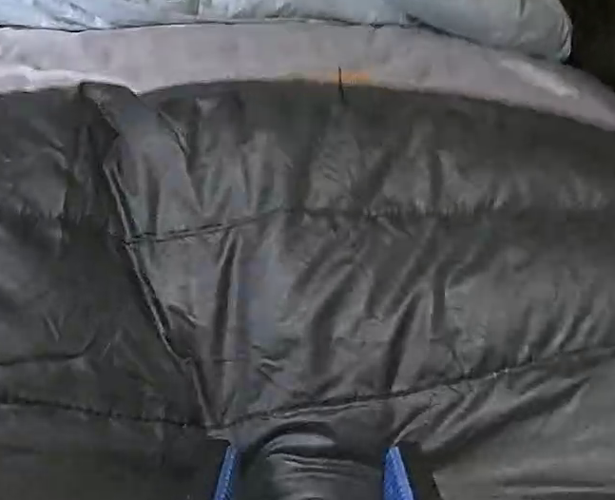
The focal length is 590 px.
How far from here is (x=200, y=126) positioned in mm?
154

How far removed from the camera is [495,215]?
0.15 meters

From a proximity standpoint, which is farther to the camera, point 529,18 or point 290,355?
point 529,18

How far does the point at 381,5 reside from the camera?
0.70 m

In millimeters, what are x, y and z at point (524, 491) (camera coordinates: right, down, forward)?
(45, 49, 108)

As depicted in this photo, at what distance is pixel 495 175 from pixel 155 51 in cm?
39.8

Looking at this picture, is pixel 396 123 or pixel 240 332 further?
pixel 396 123

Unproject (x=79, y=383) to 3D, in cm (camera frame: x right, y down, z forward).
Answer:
(-4.5, 2.5, 10.6)

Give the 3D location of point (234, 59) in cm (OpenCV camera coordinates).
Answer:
(-6.2, -16.6, 48.5)

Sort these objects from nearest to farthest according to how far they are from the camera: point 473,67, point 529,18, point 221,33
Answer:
point 221,33
point 473,67
point 529,18

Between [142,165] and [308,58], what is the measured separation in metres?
0.41

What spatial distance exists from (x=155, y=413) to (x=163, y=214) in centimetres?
5.0

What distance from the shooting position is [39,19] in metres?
0.50

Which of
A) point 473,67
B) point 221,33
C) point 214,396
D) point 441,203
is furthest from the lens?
point 473,67

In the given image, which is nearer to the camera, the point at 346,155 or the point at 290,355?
the point at 290,355

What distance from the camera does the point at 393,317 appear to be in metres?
0.13

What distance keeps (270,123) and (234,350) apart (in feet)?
0.22

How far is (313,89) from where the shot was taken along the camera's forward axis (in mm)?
176

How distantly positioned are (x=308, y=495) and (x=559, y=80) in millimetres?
694

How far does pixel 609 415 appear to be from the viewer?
11.8 centimetres

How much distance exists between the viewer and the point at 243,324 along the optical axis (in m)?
0.12

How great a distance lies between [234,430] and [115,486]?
0.091 ft

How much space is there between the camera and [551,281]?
0.453ft
